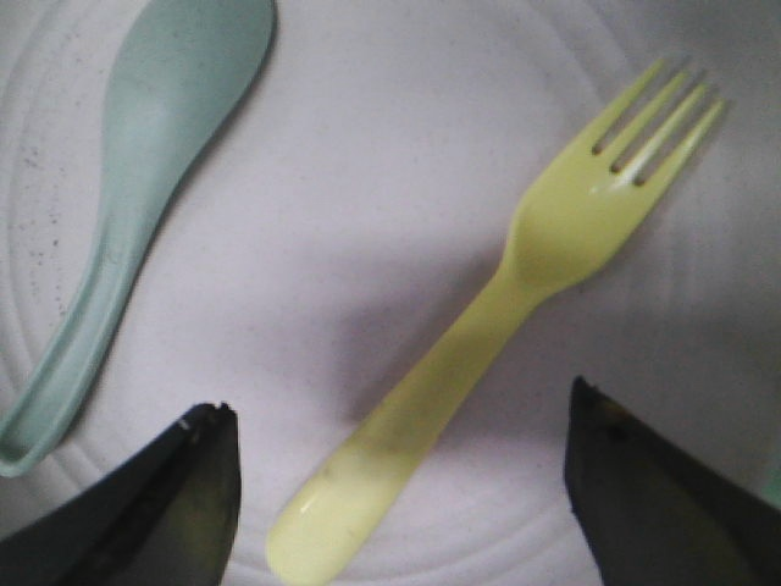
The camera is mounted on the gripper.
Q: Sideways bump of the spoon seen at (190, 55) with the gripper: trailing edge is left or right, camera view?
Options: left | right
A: right
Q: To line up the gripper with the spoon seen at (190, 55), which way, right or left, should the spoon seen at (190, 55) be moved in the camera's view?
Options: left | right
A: right
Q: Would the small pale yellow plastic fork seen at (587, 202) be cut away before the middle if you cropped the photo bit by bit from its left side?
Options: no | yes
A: no
